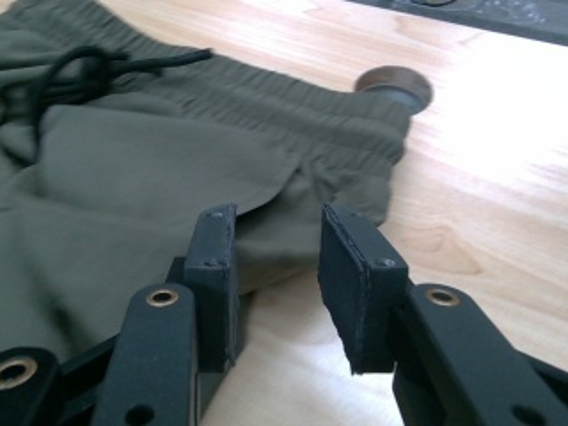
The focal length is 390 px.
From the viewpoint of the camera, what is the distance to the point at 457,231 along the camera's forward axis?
0.677ft

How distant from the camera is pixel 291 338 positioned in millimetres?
182

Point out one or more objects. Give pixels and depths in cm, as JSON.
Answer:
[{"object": "black drawstring", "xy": [73, 75], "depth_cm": 25.1}]

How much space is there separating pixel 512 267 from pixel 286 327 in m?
0.11

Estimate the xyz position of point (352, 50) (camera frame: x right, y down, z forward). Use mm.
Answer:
(49, -119, 287)

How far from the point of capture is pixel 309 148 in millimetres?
234

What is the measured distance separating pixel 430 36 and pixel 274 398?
0.873ft

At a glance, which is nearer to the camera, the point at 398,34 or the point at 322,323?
the point at 322,323

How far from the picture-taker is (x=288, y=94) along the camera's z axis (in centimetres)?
25.6

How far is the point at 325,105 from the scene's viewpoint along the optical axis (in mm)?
248

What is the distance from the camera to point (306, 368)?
0.17m

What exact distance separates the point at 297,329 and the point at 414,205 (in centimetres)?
9.3

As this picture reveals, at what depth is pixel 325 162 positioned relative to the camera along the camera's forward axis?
0.750 feet

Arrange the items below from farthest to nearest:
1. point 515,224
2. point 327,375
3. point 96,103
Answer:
point 96,103
point 515,224
point 327,375

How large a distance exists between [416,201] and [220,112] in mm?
133

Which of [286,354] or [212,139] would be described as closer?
[286,354]

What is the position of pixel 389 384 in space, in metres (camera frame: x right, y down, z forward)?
(0.045, 0.074, 0.170)

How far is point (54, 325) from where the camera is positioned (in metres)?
0.18
